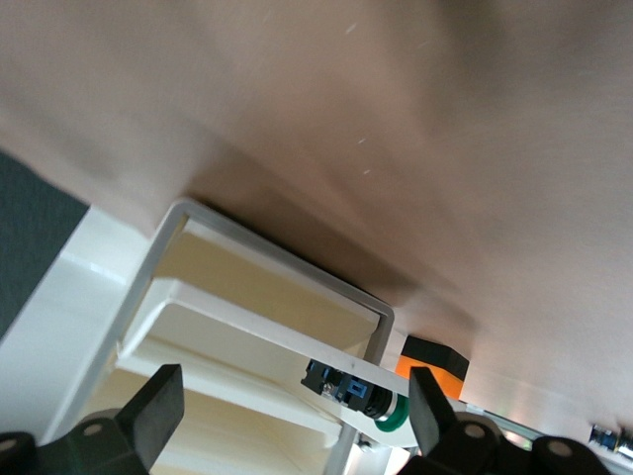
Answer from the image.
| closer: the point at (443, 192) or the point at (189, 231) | The point at (443, 192). |
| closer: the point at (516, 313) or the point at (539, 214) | The point at (539, 214). |
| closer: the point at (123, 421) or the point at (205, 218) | The point at (123, 421). |
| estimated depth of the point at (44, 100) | 303 millimetres. |
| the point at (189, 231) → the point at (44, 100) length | 154 millimetres. |
